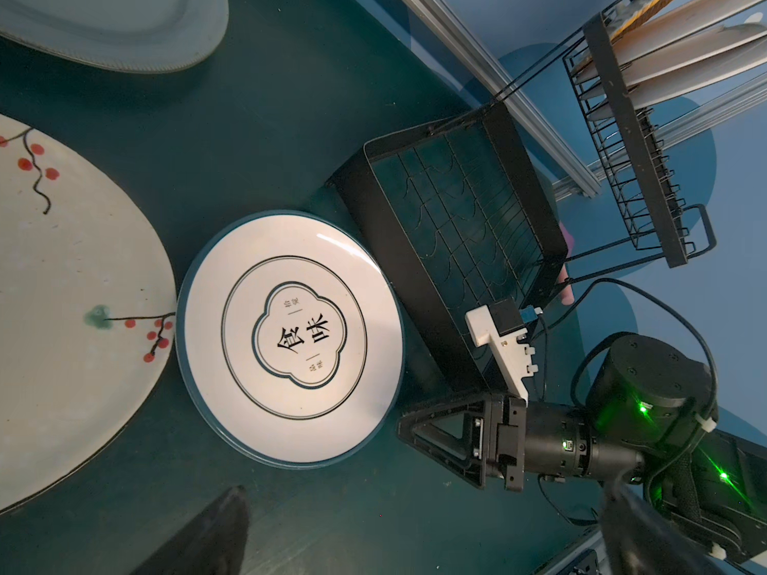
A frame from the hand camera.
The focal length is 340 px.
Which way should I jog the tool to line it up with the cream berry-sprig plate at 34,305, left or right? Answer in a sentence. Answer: The lateral correction needed for the cream berry-sprig plate at 34,305 is to the left.
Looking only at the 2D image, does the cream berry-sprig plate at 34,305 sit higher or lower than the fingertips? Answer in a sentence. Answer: The cream berry-sprig plate at 34,305 is higher in the 2D image.
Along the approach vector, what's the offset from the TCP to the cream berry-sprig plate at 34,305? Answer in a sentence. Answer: The remaining forward travel before the fingers are even with the cream berry-sprig plate at 34,305 is 10.8 cm.
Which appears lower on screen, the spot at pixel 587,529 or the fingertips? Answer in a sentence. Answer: In the camera image, the spot at pixel 587,529 appears lower than the fingertips.
